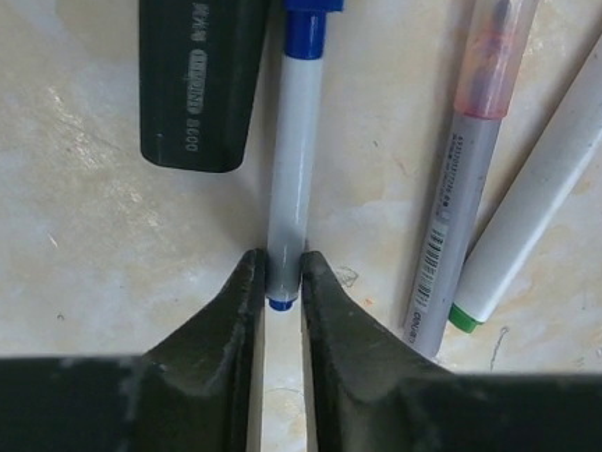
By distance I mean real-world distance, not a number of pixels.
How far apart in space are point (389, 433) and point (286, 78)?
9.0 centimetres

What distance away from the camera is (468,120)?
126mm

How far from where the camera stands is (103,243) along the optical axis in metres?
0.144

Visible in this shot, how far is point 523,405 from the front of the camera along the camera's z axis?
1.34 inches

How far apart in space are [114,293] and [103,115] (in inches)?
2.11

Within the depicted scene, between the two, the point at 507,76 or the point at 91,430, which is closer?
the point at 91,430

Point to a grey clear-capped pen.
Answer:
(485, 126)

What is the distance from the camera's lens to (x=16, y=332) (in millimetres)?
157

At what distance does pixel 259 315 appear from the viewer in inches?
4.36

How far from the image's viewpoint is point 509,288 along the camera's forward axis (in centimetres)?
16.7

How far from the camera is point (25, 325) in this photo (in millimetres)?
156

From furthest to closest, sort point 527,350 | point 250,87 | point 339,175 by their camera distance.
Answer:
1. point 527,350
2. point 339,175
3. point 250,87

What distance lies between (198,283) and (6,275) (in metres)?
0.052

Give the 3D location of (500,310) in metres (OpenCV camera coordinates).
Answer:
(0.062, 0.026, 0.171)

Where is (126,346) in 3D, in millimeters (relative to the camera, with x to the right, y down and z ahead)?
(-53, 36, 165)

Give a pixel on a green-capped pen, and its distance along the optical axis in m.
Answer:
(583, 154), 0.131 m

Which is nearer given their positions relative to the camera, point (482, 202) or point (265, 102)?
point (265, 102)

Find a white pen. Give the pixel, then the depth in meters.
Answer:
(290, 168), 0.126 meters

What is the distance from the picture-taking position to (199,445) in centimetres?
5.0

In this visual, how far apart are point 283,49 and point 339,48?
0.049 ft
